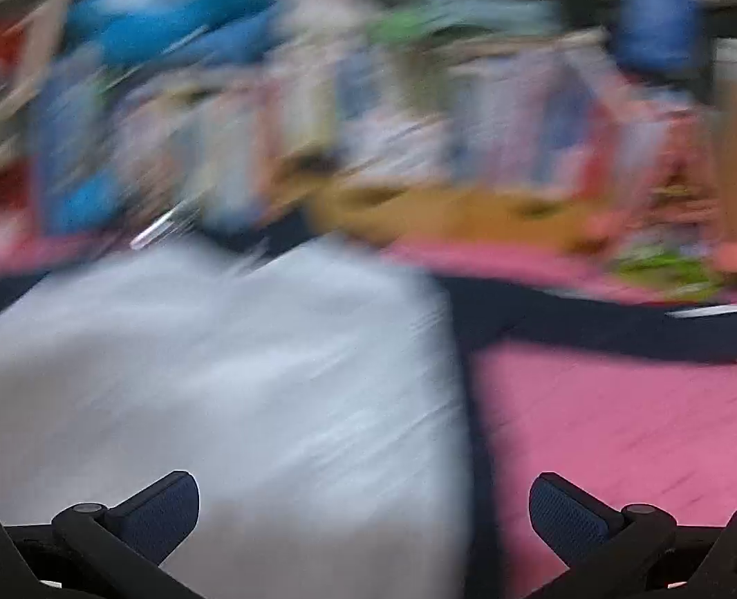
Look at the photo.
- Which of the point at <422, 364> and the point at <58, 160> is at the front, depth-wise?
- The point at <422, 364>
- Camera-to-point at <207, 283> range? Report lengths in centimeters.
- 50.6 centimeters
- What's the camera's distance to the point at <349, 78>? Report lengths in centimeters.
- 70.6 centimeters
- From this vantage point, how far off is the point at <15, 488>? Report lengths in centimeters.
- 18.5 centimeters
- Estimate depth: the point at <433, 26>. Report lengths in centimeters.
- 70.4 centimeters
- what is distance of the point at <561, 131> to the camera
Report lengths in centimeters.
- 71.0 centimeters
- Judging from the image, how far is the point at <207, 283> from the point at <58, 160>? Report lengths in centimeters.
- 35.7 centimeters
